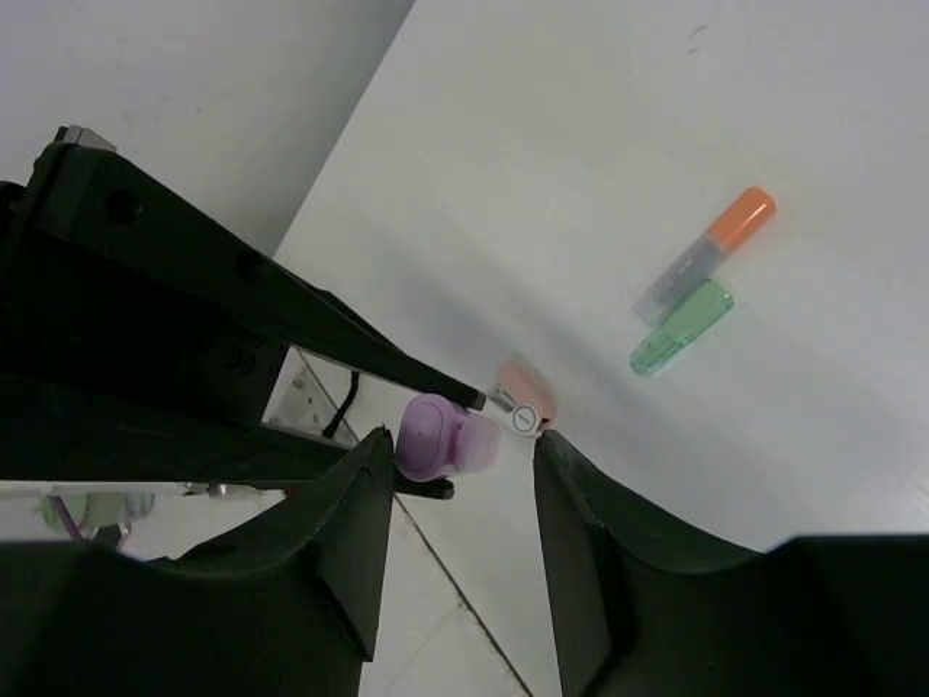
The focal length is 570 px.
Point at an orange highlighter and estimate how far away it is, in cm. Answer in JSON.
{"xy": [752, 206], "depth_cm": 38.3}
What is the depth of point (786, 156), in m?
0.388
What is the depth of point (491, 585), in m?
0.482
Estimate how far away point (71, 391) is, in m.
0.125
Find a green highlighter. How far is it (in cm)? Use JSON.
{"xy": [711, 301], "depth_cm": 39.5}
